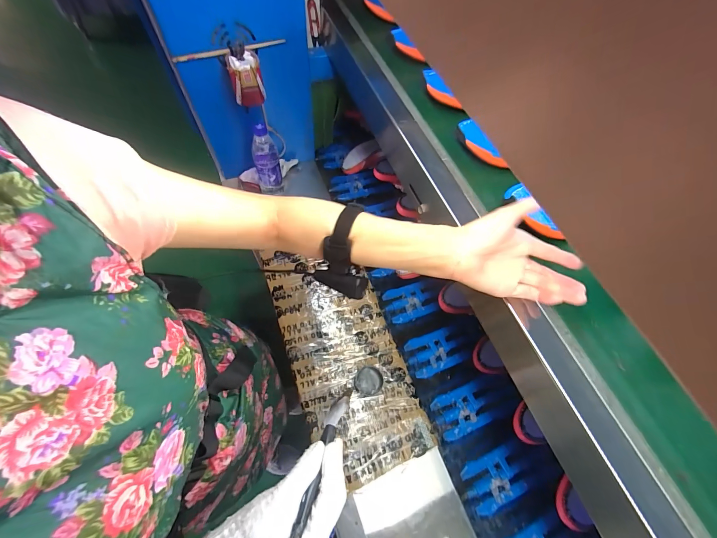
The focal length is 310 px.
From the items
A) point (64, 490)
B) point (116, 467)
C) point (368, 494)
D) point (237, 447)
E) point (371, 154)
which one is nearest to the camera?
point (64, 490)

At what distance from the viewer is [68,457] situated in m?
0.179

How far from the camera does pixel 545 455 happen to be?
645 mm

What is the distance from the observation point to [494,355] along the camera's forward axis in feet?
2.095

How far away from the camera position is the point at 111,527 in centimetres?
20.6

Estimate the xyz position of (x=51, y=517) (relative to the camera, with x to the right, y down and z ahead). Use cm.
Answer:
(-18.1, 14.7, 18.0)

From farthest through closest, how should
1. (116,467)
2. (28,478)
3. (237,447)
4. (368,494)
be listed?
(368,494) > (237,447) > (116,467) > (28,478)

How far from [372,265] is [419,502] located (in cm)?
104.8

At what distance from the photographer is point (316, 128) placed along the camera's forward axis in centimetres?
100.7

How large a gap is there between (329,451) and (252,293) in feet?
3.851

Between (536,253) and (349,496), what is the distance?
1.822 feet

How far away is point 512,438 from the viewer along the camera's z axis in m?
0.674

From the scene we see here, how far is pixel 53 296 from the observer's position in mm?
182

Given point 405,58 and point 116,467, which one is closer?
point 116,467

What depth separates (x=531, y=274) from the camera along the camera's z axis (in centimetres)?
35.1

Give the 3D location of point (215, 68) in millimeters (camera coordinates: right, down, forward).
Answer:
(-305, -426, 648)

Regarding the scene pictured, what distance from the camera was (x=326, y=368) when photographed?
674mm

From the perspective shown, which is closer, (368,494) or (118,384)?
(118,384)

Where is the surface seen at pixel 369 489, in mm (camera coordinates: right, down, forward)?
(40, 789, 1093)

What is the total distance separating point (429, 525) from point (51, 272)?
0.727 m

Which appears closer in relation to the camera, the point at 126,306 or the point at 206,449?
the point at 126,306

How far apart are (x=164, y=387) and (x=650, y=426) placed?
480 mm

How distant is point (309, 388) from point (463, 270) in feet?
1.531
